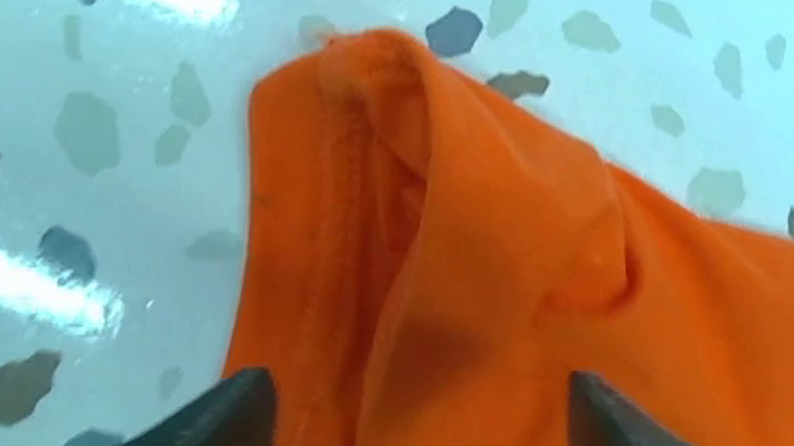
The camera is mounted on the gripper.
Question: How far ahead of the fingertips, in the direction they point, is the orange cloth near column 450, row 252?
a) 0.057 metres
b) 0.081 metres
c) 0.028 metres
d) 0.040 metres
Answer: d

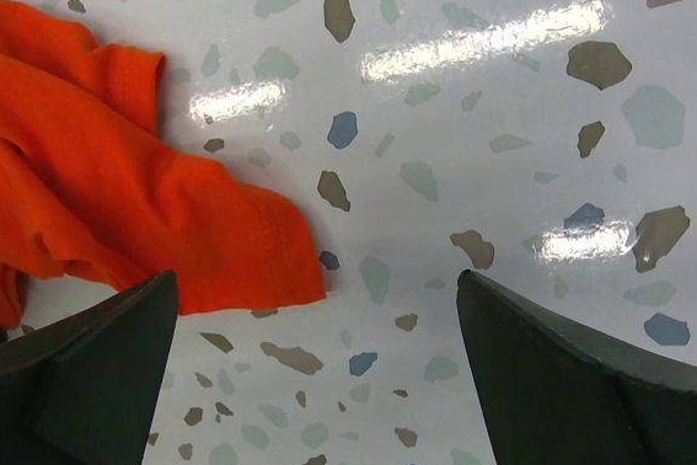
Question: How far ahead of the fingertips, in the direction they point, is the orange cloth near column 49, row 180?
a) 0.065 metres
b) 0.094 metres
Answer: a

